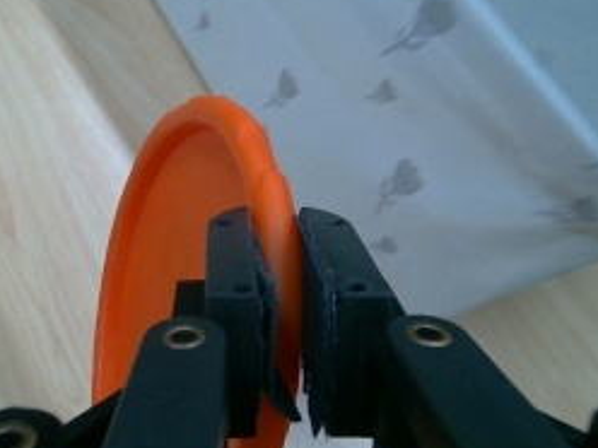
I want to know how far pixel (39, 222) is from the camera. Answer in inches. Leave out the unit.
11.9

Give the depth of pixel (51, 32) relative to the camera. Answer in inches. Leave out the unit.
14.4

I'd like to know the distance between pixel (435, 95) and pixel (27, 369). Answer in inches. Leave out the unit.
9.7

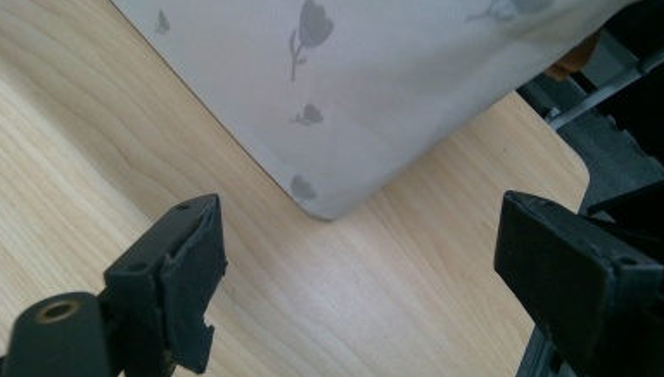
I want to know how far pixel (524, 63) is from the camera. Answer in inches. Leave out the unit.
4.9

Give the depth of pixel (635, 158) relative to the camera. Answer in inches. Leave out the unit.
74.5

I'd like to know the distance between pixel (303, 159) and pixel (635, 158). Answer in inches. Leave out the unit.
90.1

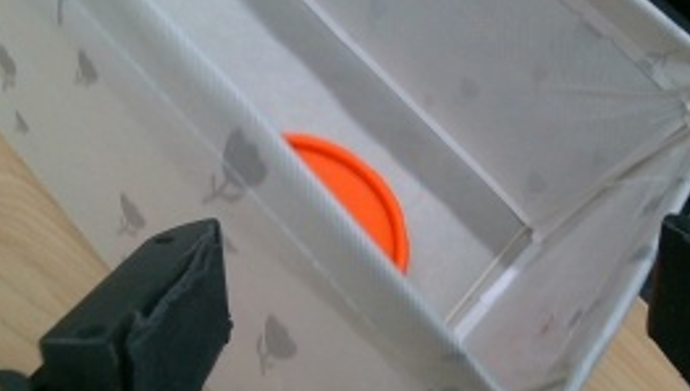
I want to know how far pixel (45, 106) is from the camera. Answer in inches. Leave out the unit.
10.6

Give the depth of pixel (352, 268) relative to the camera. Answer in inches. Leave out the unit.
6.6

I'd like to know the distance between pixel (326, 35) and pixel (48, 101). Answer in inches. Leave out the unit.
10.7

